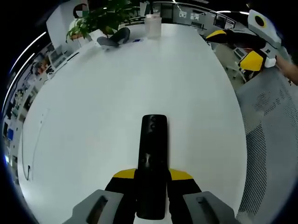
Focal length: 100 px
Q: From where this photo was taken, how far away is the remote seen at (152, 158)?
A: 11.1 cm
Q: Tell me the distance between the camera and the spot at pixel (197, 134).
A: 14.8 cm
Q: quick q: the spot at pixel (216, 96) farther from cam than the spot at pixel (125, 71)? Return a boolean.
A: false
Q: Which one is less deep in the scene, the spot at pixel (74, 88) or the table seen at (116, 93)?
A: the table seen at (116, 93)
